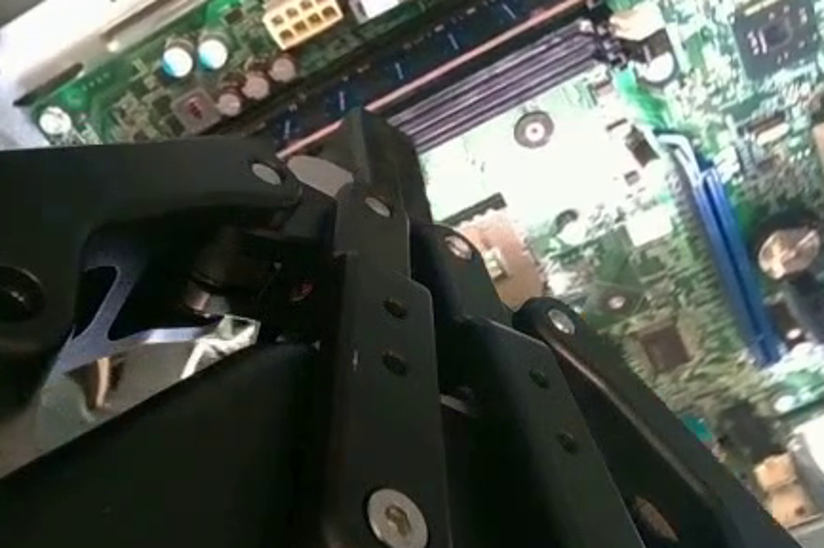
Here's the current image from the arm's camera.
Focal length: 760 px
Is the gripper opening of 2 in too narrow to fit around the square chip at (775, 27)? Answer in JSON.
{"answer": false}
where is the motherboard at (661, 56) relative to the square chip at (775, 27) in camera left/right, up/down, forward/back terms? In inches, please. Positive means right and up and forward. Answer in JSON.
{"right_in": -1.2, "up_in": -0.3, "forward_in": 0.1}
